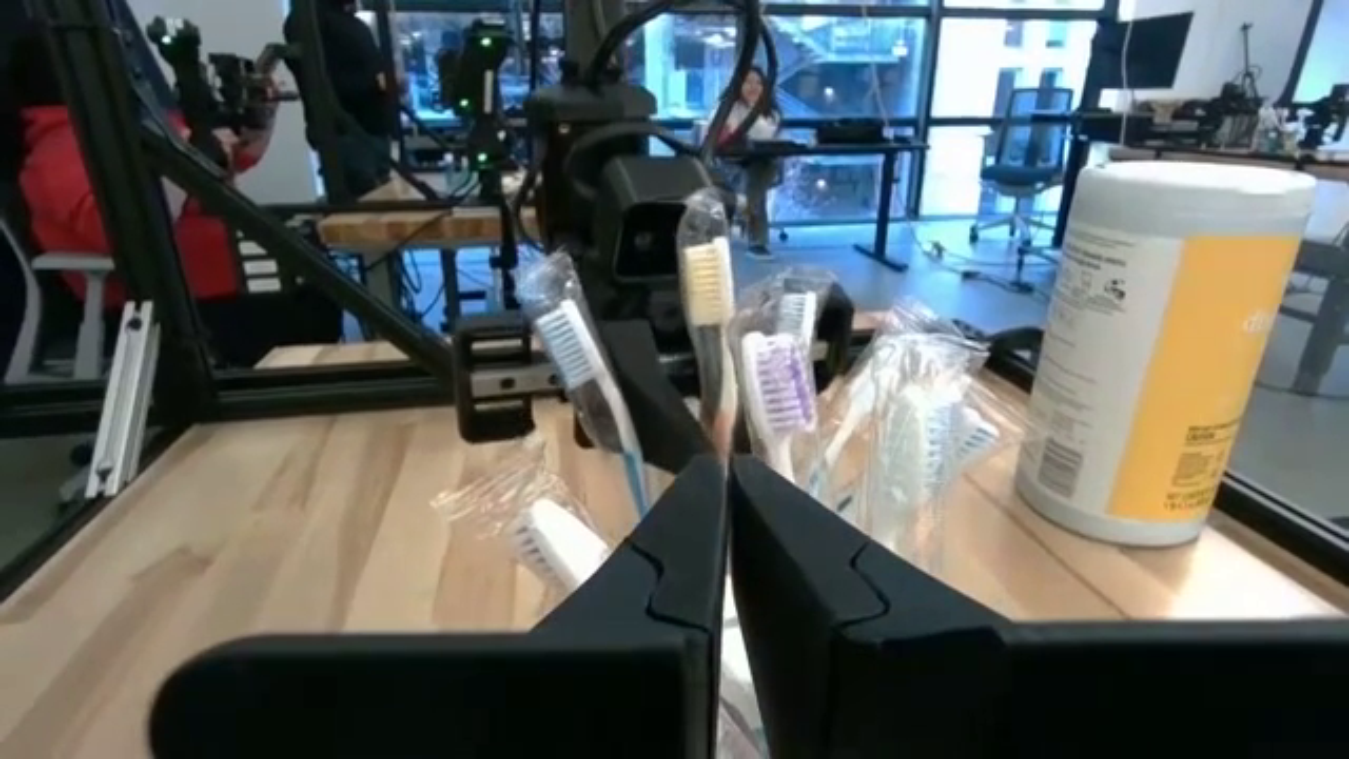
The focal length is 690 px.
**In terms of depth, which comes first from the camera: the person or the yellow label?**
the yellow label

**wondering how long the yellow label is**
~16.2 centimeters

